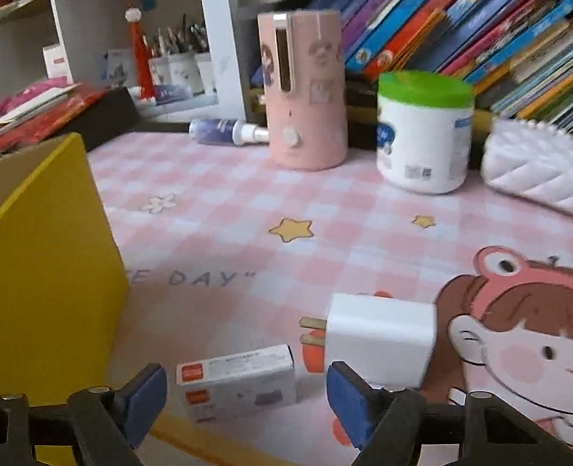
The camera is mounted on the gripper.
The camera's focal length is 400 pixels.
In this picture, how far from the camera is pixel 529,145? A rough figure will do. About 32 centimeters
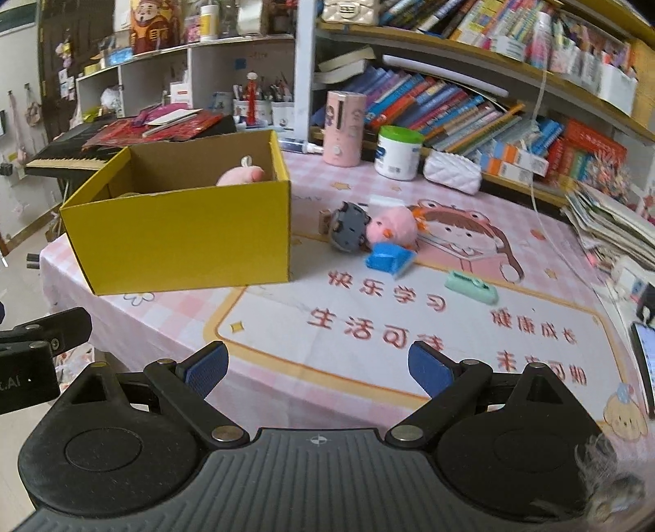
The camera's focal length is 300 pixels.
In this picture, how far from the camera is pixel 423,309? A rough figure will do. About 32 centimeters
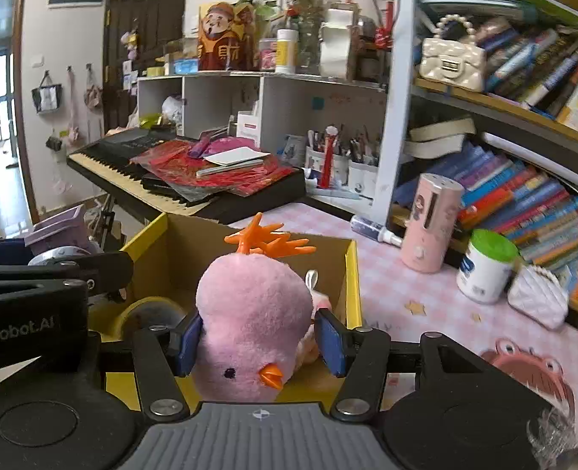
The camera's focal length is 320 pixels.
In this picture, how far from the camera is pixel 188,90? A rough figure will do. About 105 centimeters
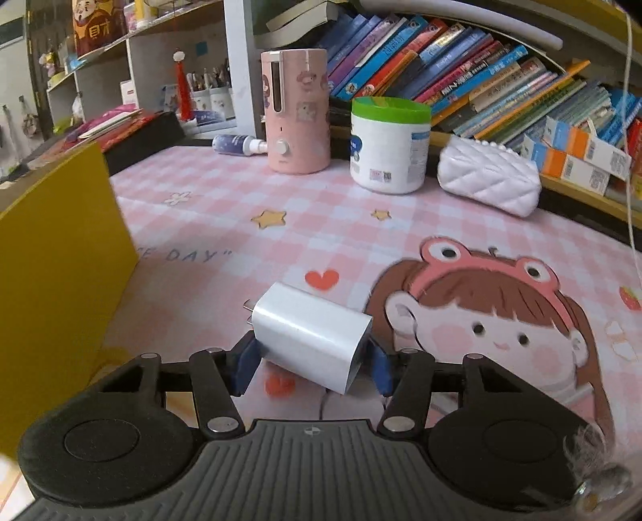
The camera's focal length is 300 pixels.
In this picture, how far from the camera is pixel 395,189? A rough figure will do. About 32 centimeters
